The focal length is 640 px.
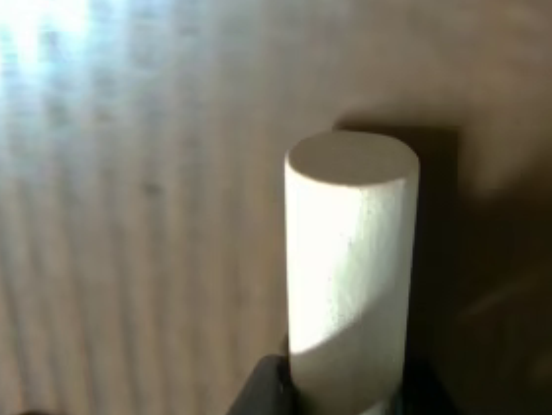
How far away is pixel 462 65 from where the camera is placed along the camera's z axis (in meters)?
0.07

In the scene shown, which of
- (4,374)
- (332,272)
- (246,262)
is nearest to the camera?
(332,272)

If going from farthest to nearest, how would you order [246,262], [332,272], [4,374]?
[4,374]
[246,262]
[332,272]

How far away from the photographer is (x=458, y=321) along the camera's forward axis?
90 mm

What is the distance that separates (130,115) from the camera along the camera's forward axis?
0.274 feet

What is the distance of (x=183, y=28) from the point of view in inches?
3.01

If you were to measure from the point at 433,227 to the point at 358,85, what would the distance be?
2.2cm

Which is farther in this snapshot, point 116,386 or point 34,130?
point 116,386

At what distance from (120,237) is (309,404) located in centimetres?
3.5

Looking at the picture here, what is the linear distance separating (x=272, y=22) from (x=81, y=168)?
34 mm

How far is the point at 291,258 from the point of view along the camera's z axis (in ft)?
0.25

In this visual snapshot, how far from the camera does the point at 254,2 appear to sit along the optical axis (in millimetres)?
73

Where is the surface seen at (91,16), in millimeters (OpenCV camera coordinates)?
(-22, -23, 78)

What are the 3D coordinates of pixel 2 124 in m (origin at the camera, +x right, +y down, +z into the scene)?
(-0.036, -0.011, 0.088)

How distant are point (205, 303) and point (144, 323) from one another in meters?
0.01

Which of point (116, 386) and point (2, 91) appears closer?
point (2, 91)

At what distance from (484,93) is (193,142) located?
0.122ft

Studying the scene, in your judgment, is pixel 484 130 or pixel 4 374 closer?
pixel 484 130

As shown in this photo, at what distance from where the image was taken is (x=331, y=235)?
0.07 meters

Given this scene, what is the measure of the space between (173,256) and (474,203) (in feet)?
0.14

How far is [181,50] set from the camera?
3.06 inches

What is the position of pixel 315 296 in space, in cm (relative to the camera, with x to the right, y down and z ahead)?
(0.5, 1.0, 7.4)

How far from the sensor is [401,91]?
7.5cm
